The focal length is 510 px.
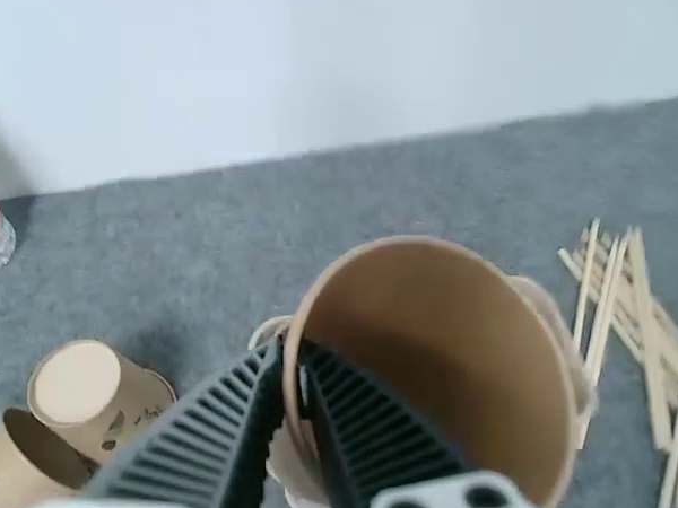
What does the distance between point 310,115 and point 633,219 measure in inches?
11.72

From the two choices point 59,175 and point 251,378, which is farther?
point 59,175

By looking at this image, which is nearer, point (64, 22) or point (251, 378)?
point (251, 378)

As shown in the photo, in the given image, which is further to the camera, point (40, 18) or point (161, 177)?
point (161, 177)

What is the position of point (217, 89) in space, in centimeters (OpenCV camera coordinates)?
(-10.2, -13.7, 42.8)

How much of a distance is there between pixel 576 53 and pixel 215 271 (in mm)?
371

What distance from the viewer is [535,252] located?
43.5cm

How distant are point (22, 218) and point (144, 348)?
0.634 ft

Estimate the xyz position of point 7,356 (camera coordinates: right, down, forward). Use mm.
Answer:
(-257, 79, 396)

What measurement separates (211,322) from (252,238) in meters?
0.084

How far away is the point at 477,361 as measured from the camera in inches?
6.49

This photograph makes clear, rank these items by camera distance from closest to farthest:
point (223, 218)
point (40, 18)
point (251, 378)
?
point (251, 378) < point (40, 18) < point (223, 218)

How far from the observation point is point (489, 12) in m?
0.414

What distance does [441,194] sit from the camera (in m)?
0.471

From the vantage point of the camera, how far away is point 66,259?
445 mm

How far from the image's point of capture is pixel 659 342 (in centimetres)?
38.7

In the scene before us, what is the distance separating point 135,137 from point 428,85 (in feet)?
0.876

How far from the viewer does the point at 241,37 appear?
391 mm

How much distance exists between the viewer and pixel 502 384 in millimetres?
156

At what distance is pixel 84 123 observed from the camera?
0.435 m

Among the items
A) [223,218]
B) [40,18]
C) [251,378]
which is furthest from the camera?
[223,218]

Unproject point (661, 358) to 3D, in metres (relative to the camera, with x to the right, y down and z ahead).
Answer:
(0.235, 0.076, 0.381)

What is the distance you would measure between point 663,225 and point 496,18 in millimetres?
226
